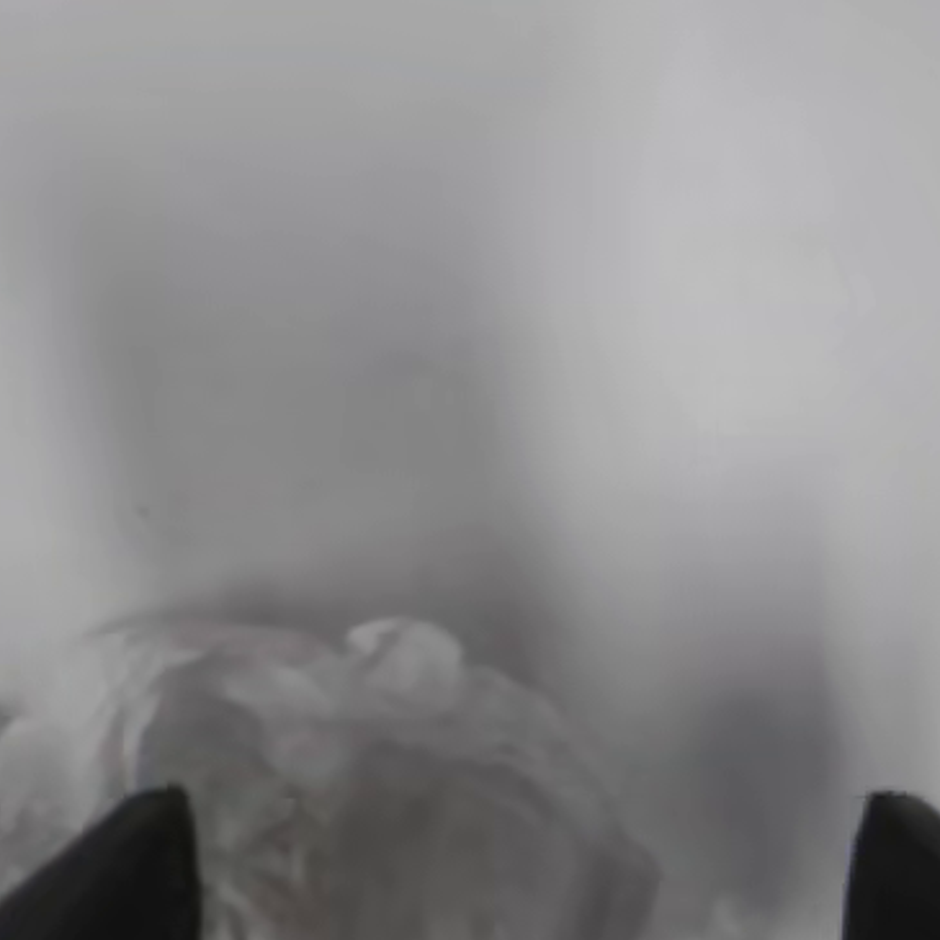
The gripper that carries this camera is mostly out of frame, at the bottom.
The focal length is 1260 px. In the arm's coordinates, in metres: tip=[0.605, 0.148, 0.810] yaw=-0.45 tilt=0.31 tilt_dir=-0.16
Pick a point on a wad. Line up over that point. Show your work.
Wad: at (369, 853)
Spot straight below the gripper: (446, 764)
Gap right in the image ≈ -0.009 m
Gap up in the image ≈ -0.010 m
Image right, in the arm's axes = (cos(yaw), sin(yaw)) = (cos(-0.45), sin(-0.45)) = (0.900, -0.435)
Image up, in the arm's axes = (-sin(yaw), cos(yaw)) = (0.435, 0.900)
Move = gap right * image right + gap up * image up = -0.009 * (0.900, -0.435) + (-0.010) * (0.435, 0.900) = (-0.012, -0.005) m
Target = tip + move = (0.605, 0.148) + (-0.012, -0.005) = (0.593, 0.143) m
Distance to move = sqrt((-0.012)^2 + (-0.005)^2) = 0.013 m
Lined up before moving (within 0.02 m)? 0.013 < 0.02, so yes
